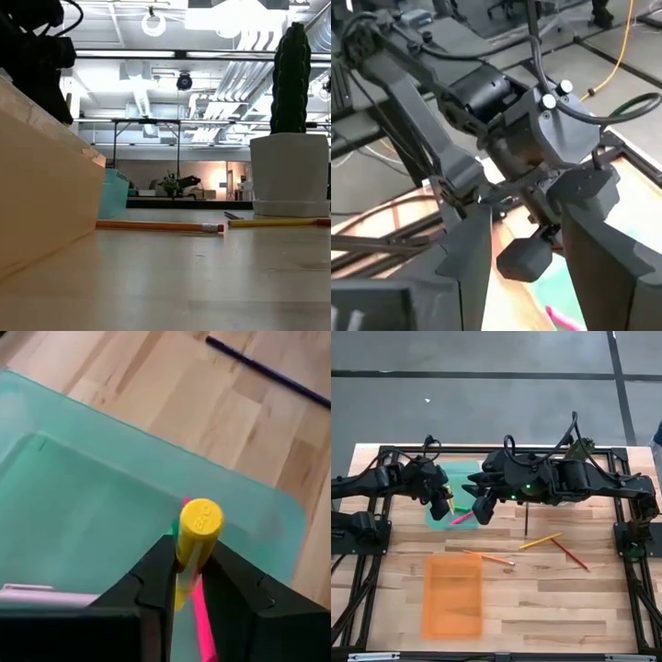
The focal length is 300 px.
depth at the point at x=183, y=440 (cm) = 29.1
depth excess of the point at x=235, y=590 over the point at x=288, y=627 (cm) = 2.2
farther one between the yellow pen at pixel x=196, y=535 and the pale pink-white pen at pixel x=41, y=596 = pale pink-white pen
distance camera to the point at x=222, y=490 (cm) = 27.4
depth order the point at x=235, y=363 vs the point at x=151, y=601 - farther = point at x=235, y=363
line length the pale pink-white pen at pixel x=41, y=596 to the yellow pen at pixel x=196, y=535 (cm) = 19.3
